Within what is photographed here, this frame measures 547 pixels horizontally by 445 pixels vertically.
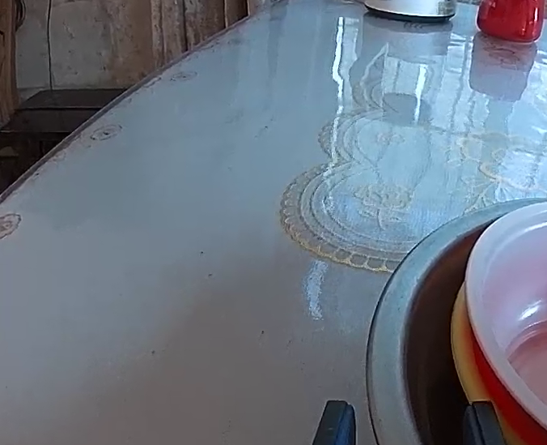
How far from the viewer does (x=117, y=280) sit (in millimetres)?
236

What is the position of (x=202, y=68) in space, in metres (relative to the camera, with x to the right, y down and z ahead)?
(-0.077, -0.154, 0.484)

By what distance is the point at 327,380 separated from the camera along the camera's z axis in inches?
7.05

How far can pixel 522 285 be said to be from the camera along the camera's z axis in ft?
0.515

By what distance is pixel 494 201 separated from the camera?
0.886ft

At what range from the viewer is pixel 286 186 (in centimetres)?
29.1

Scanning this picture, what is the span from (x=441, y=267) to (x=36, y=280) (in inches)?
7.96

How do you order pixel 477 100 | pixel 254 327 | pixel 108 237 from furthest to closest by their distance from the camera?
pixel 477 100
pixel 108 237
pixel 254 327

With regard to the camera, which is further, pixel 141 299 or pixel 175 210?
pixel 175 210

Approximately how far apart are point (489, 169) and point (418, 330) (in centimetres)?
20.7

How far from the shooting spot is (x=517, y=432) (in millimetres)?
99

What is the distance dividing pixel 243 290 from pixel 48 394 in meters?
0.099

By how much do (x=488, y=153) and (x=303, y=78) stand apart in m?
0.195

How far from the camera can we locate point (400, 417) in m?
0.109

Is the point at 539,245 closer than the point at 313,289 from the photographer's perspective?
Yes

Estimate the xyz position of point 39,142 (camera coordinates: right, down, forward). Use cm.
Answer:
(-69.5, -24.3, 132.6)

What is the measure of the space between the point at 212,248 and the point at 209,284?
2.6cm

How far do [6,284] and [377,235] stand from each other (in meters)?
0.201

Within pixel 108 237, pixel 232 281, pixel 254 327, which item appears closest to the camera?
pixel 254 327

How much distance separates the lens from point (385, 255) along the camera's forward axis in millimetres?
235

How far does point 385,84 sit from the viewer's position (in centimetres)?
42.8

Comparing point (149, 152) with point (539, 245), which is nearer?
point (539, 245)

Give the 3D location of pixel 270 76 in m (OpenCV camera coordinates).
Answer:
(-0.007, -0.135, 0.452)
